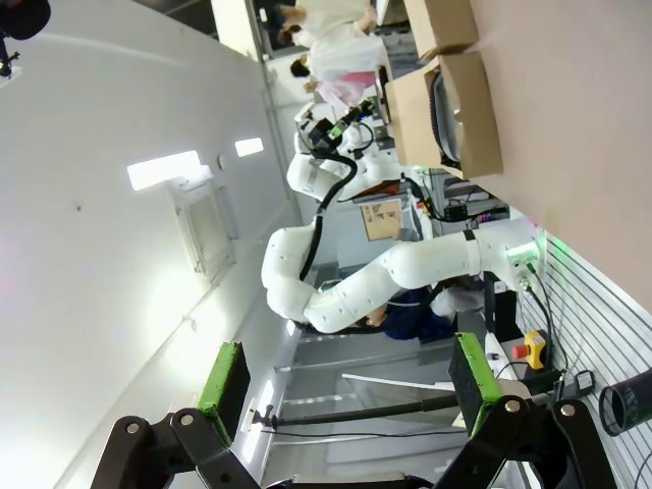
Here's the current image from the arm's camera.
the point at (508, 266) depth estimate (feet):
2.8
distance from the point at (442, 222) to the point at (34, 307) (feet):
8.1
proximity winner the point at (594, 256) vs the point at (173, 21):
point at (594, 256)
